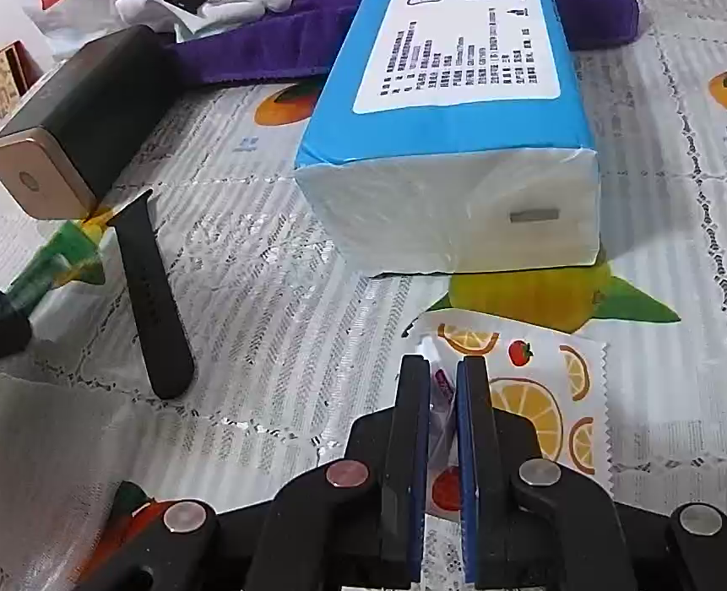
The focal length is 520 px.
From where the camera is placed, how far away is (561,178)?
134mm

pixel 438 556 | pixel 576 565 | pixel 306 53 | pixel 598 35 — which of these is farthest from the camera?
pixel 306 53

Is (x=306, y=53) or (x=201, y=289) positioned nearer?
(x=201, y=289)

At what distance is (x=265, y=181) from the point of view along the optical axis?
24.6cm

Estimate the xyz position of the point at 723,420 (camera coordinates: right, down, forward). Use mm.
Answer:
(99, 39, 118)

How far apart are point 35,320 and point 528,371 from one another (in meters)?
0.24

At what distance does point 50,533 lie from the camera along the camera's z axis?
16.1cm

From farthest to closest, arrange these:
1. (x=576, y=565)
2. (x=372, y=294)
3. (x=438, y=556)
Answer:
1. (x=372, y=294)
2. (x=438, y=556)
3. (x=576, y=565)

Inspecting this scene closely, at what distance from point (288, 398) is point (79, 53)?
29.9 centimetres

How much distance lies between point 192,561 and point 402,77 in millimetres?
148

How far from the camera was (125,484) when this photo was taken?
16.7 cm

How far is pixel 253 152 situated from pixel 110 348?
4.93 inches

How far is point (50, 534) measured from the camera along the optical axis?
0.529 ft

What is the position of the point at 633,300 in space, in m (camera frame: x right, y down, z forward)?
(0.086, 0.003, 0.151)

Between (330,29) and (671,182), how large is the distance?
199 millimetres

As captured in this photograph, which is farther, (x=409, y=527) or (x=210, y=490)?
(x=210, y=490)

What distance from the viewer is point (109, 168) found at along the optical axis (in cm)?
28.6

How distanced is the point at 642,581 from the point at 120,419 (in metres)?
0.18

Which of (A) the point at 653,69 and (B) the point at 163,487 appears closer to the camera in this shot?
(B) the point at 163,487

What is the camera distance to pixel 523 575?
6.7 centimetres

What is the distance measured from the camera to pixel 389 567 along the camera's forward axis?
0.07 metres

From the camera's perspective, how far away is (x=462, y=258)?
0.561 feet

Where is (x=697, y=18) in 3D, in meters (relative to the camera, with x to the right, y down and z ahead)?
(0.203, -0.169, 0.238)
